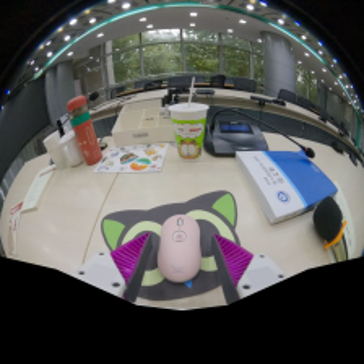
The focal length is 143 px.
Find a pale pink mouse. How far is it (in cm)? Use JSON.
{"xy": [179, 247], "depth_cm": 16.6}
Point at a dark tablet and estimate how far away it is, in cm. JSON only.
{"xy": [237, 133], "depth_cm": 38.2}
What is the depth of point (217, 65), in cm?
354.3
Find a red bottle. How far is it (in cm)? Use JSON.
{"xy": [83, 129], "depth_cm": 30.9}
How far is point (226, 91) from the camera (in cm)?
152.0
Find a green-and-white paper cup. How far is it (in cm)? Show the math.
Pixel: (189, 130)
Endpoints: (174, 129), (204, 129)
Size in the image = 204 − 174 = 30 px
True size ≈ 6.5 cm
Distance = focal length × true size / size in the image = 143 × 6.5 / 30 = 31.0 cm
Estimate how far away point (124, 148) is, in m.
0.436
